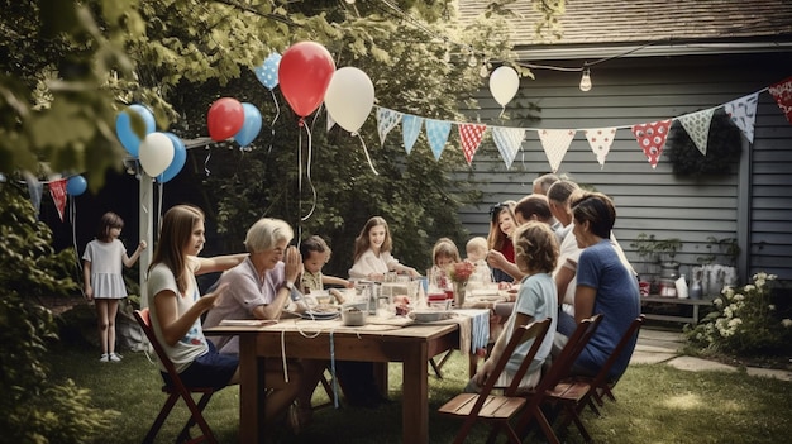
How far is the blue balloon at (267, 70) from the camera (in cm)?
693.8
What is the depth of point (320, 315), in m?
4.97
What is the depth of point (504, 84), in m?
8.17
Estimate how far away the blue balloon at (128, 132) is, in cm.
638.7
